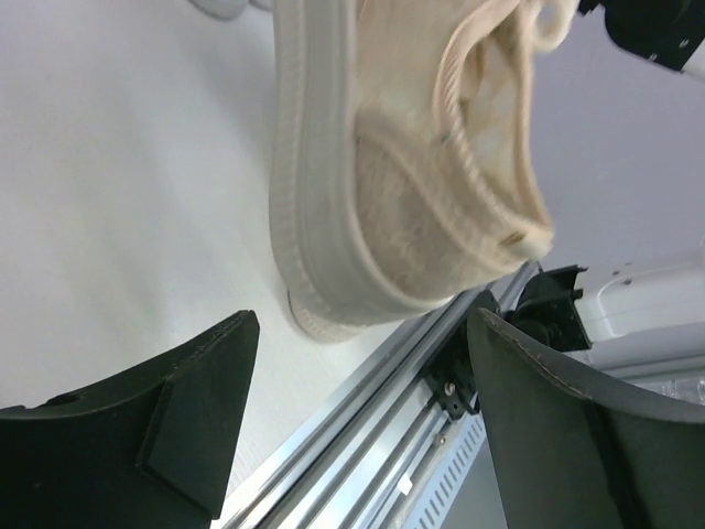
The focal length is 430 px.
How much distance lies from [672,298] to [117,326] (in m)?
0.431

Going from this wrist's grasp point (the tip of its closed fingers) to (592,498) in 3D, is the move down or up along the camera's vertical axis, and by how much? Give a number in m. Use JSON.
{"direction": "down", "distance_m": 0.019}

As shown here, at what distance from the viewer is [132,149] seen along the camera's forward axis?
31.4 centimetres

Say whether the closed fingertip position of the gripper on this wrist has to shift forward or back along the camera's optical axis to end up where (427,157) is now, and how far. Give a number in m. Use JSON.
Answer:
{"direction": "back", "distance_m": 0.027}

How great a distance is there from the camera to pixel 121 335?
27.0cm

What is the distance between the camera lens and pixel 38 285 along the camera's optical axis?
247mm

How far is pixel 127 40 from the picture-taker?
34.0cm

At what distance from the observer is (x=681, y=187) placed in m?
0.600

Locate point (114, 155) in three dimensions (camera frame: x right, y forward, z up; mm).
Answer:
(-173, 303, 78)

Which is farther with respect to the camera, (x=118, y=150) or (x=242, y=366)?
(x=118, y=150)

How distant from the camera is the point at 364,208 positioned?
0.455ft

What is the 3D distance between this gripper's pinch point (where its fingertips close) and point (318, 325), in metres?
0.222

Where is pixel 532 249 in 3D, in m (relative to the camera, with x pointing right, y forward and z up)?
(0.052, 0.128, 0.005)

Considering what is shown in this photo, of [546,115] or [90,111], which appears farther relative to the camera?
[546,115]

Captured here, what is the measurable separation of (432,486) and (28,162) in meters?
0.417

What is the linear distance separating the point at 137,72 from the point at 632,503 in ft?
1.298

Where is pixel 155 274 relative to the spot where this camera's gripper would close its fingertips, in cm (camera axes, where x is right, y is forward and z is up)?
(-14.1, 14.8, 1.2)

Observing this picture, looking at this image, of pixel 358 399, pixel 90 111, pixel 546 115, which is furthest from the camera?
pixel 546 115

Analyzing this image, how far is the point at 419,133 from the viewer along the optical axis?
0.405 ft

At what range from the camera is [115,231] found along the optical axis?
287 millimetres

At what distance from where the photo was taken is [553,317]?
0.421 m

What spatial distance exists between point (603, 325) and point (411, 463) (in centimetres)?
22.1

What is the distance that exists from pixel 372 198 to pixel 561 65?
2.070 ft

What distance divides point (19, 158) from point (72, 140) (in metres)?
0.035

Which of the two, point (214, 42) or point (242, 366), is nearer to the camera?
point (242, 366)

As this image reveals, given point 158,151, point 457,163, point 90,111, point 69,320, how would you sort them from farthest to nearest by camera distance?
point 158,151
point 90,111
point 69,320
point 457,163

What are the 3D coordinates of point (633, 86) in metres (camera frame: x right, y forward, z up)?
(0.379, 0.585, 0.246)
